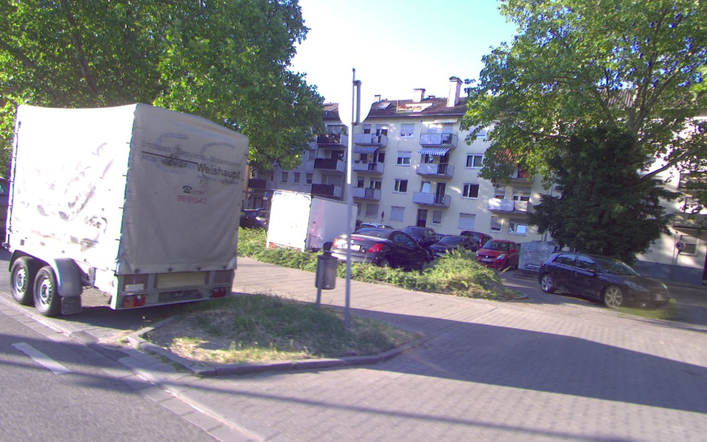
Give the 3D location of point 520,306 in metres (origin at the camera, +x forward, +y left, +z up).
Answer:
(9.44, -3.89, -1.91)

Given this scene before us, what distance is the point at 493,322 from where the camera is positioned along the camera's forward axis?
7.26 m

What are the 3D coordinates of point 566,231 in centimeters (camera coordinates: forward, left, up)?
(2142, -1125, -56)

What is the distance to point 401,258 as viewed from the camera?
1207 cm

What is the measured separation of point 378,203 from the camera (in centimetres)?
4434

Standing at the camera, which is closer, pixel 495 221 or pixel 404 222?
pixel 495 221

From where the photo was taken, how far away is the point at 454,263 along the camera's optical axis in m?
11.5

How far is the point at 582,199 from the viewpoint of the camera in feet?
65.3

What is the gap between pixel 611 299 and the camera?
438 inches

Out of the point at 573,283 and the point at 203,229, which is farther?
the point at 573,283

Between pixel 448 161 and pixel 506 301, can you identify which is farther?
pixel 448 161

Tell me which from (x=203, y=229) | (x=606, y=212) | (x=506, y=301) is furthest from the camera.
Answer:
(x=606, y=212)

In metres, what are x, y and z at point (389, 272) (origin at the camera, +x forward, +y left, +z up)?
(10.27, -0.90, -1.25)

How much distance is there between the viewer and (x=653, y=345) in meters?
6.88

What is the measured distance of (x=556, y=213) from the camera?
67.1 feet

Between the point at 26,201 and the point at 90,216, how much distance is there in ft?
6.30

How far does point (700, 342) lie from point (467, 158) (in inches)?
1301

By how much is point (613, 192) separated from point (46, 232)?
72.9ft

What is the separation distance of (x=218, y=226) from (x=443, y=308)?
4.63m

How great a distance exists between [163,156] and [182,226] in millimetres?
814

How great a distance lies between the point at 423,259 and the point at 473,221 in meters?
26.9

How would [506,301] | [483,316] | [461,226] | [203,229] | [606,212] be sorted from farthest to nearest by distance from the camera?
[461,226]
[606,212]
[506,301]
[483,316]
[203,229]

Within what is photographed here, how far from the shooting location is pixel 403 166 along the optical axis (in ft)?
141
